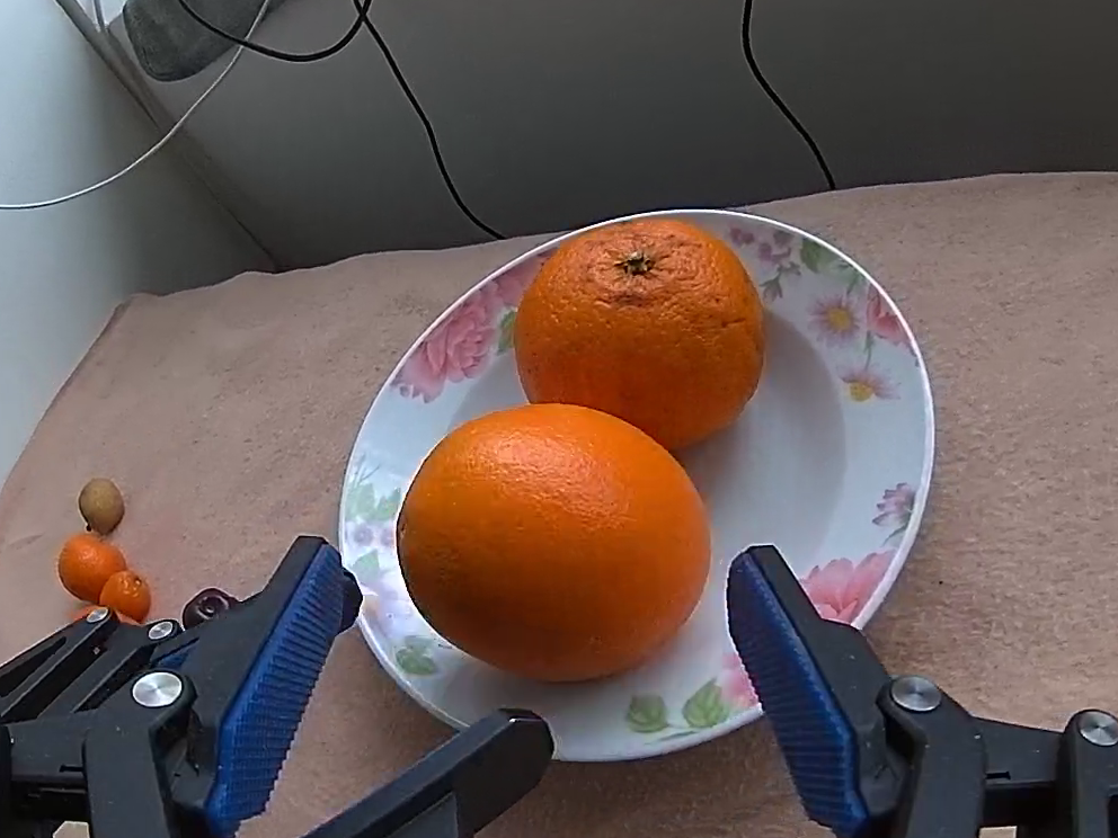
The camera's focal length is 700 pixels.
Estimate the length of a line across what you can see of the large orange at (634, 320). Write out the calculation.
Real size ≈ 6.9 cm
Edge pixels: (531, 284), (762, 365)
Size in the image = sqrt((762 - 531)^2 + (365 - 284)^2) = 245 px
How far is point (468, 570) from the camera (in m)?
0.14
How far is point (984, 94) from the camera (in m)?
0.31
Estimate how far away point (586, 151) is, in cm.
42.6
